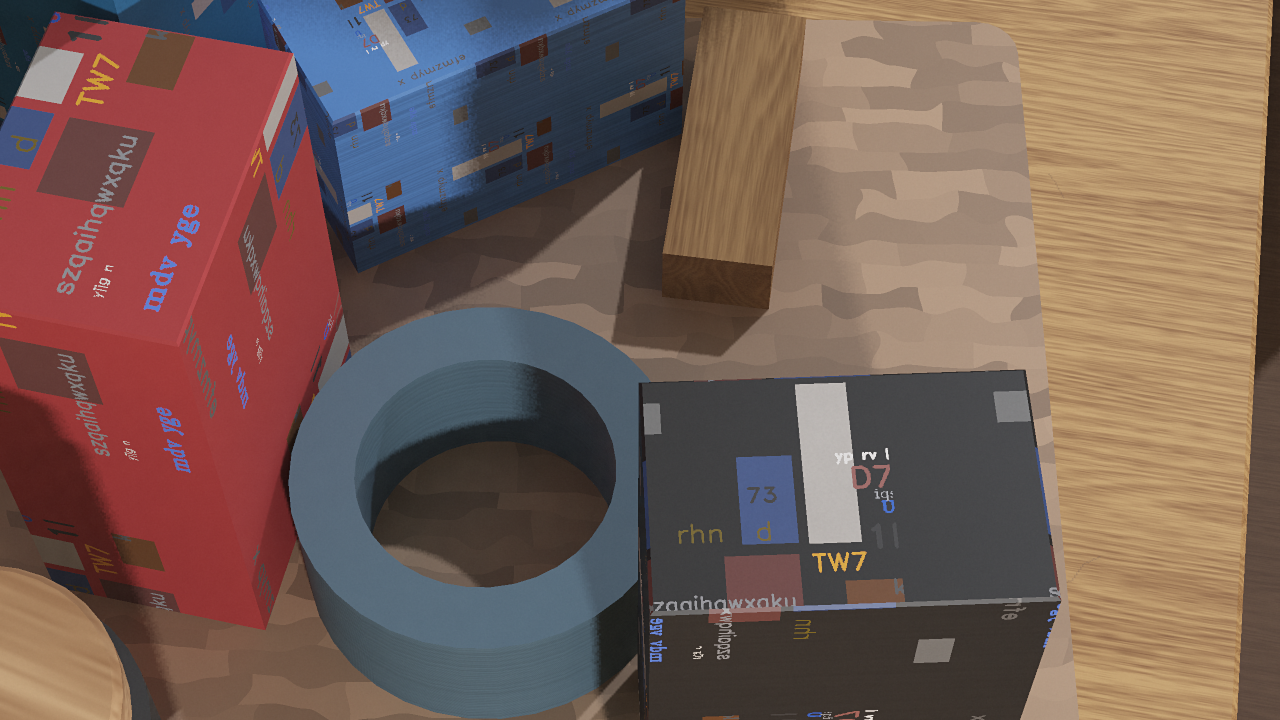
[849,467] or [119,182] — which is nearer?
[849,467]

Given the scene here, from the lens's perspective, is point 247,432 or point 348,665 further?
point 348,665

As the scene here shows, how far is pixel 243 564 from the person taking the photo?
66.1 centimetres

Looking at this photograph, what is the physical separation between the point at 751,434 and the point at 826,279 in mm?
227

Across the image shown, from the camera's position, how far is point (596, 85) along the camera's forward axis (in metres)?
0.75

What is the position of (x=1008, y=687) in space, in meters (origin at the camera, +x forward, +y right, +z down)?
(0.564, 0.090, 0.080)

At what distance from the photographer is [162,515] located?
0.65 m

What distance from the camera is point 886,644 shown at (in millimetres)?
540

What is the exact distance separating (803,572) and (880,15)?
35.0cm

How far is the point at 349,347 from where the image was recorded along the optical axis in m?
0.73

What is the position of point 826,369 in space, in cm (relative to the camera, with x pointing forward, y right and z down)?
(74.8, 6.0, 0.3)

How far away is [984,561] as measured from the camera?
1.735 ft

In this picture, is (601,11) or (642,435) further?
(601,11)

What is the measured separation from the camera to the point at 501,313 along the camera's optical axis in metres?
0.70

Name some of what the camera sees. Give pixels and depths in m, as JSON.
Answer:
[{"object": "box", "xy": [841, 548], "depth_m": 0.531}]

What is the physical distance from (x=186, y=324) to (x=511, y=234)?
0.730 feet

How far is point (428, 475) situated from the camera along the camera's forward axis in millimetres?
726
